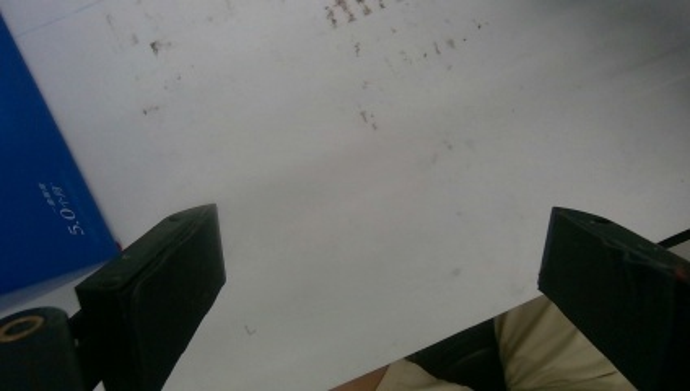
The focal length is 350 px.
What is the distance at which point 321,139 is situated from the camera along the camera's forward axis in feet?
0.775

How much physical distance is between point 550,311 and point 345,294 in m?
0.292

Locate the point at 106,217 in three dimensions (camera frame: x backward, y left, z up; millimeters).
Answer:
(-233, 159, -14)

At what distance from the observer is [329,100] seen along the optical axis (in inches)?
9.26

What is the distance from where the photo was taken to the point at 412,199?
0.788 feet

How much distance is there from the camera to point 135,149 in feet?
0.761

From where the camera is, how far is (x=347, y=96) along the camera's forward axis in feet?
0.773

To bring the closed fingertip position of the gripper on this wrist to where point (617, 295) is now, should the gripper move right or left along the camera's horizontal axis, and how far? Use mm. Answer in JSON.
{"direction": "right", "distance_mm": 45}

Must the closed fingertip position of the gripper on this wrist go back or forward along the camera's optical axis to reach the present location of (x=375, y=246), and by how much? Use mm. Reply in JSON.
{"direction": "forward", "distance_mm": 127}

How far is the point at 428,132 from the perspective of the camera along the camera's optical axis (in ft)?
0.783

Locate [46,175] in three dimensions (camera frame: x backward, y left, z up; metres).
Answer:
(-0.199, 0.170, 0.012)

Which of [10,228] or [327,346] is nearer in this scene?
[10,228]

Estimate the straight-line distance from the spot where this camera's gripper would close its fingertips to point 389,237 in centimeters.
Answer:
13.0

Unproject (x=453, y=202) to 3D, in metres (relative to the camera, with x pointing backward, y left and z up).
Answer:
(-0.241, -0.074, -0.005)

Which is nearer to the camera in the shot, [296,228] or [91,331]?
[91,331]

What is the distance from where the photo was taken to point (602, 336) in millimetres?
75

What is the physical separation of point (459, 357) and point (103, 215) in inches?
18.32

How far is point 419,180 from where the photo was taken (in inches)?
9.44

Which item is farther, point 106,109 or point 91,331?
point 106,109

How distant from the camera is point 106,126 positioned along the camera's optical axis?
0.757 ft

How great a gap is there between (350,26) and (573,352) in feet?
1.313

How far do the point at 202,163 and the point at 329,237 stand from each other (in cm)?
9.7

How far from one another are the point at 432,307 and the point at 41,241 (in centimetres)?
23.5

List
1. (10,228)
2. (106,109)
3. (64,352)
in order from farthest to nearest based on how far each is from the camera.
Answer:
(106,109), (10,228), (64,352)

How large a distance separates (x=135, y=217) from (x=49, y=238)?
5.0 cm

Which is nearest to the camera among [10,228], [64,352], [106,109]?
[64,352]

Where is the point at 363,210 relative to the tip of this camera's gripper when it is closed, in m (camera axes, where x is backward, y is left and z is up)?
(-0.126, -0.003, -0.003)
